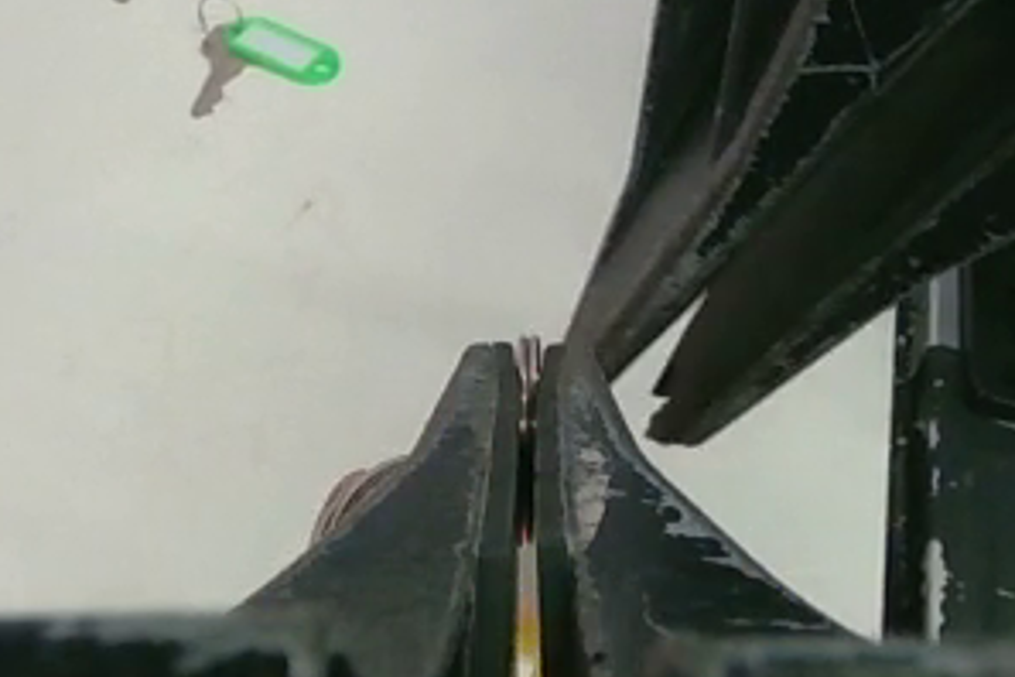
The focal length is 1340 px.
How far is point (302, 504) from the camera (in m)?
0.380
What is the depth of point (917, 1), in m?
0.132
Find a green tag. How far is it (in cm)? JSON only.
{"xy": [261, 46], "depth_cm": 52.1}
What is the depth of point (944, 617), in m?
0.376
